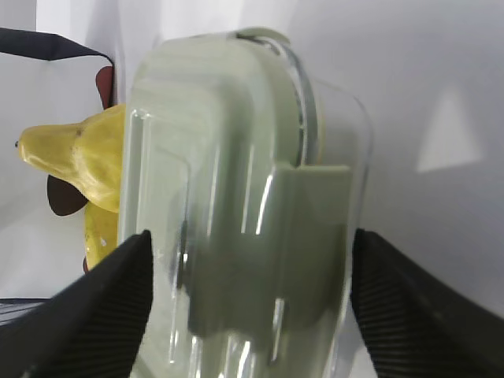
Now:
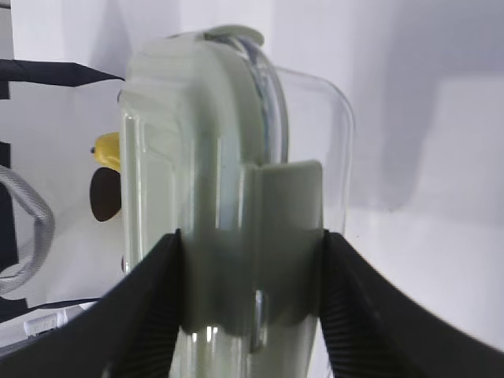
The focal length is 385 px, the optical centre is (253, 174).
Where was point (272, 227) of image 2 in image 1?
moved
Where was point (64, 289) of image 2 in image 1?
[14, 285]
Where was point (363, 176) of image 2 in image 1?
hidden
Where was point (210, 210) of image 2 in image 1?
moved
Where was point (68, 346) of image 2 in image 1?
on the gripper
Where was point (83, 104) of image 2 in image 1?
[55, 81]
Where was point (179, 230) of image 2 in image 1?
moved
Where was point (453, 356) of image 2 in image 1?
on the gripper
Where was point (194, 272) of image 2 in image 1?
moved
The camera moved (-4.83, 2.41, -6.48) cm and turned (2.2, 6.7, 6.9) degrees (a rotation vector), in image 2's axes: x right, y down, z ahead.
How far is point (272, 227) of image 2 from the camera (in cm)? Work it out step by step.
In image 1: it moved, so can't triangulate
Depth by eye ≈ 9.6 cm
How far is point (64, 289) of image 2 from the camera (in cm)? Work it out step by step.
In image 1: (14, 285)
Lens distortion: small
With the camera's turn undone = (14, 285) rotated by (-2.2, -6.7, -6.9) degrees = (-39, 345)
Shift in x = -39 - 64 = -103 px
Pixels from centre = -39 - 253 = -292 px
Depth = (focal length · move right - pixels from centre · move ahead) / shift = (385 · (-4.83) - (-292) · (-6.48)) / (-103) = (-1859.55 - 1892.16) / (-103) = -3751.71 / (-103) = 36.4 cm
